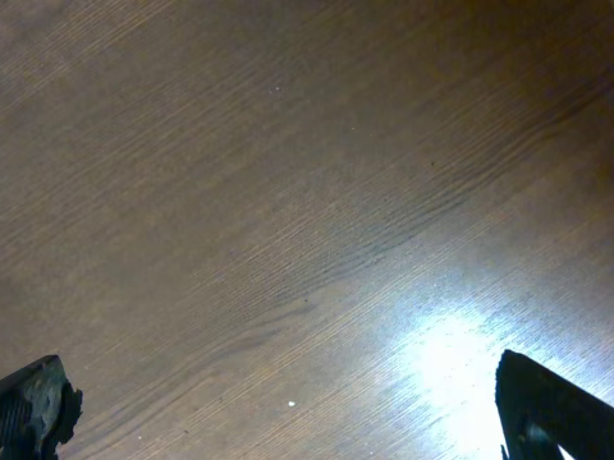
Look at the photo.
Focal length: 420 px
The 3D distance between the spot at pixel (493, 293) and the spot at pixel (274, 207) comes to 20.8 centimetres.
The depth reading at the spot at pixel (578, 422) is 7.1 centimetres.
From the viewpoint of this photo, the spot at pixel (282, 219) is 35.0 centimetres away.
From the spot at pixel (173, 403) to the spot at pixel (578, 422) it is 33.0 centimetres.
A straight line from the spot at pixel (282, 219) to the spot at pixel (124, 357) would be 17.4 centimetres long.
